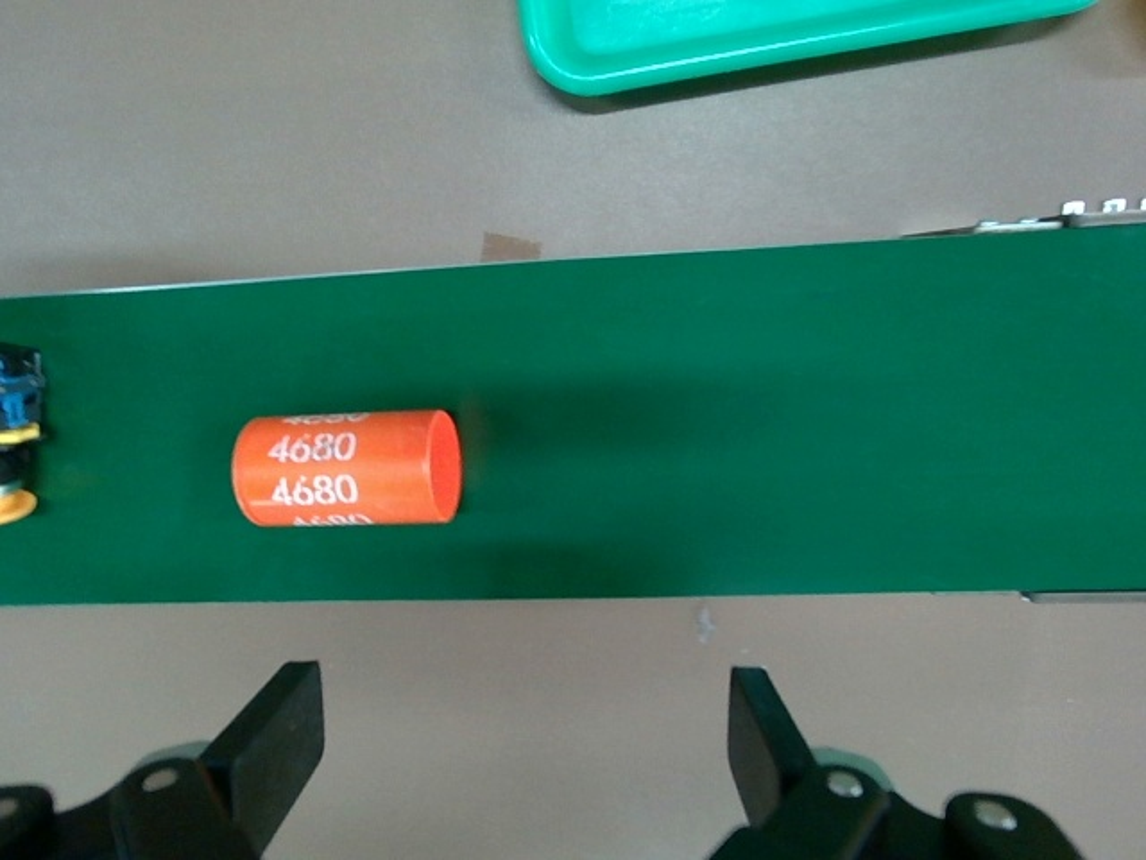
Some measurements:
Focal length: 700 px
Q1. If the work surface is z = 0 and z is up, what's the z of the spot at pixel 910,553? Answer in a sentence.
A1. It's 7.1 cm up.

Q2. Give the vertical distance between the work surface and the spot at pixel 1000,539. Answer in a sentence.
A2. It's 7.1 cm up.

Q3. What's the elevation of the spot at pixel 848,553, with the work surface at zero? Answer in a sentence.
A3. It's 7.1 cm up.

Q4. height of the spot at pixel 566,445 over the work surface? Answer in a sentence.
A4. It's 7.1 cm up.

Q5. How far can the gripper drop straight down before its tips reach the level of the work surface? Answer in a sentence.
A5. The tips are 21.2 cm up.

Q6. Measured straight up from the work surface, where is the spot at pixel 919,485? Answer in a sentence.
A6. Its height is 7.1 cm.

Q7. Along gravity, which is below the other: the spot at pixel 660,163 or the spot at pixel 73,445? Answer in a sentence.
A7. The spot at pixel 660,163 is lower.

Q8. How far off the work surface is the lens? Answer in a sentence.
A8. It's 35.5 cm up.

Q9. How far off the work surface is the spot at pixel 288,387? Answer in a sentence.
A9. It's 7.1 cm up.

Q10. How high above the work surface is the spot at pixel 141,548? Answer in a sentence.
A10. It's 7.2 cm up.

